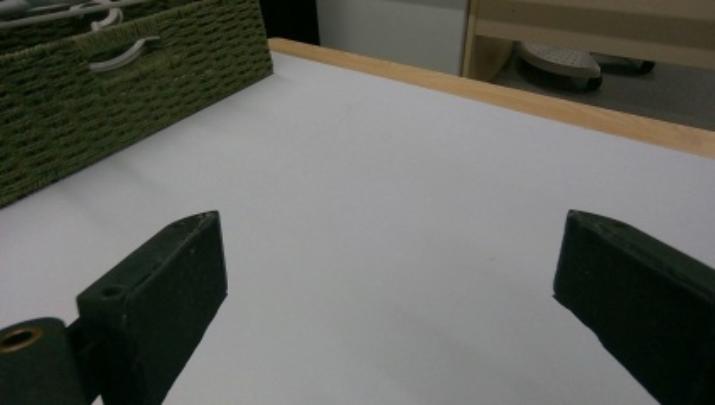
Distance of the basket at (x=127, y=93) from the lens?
40.5 cm.
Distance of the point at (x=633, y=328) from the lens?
7.3 cm.
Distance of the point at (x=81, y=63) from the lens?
36.5 cm.
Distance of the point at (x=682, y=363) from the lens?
6.5 cm.
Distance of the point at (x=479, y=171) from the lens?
34.6 cm.
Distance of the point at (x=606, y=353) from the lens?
21.3 cm.
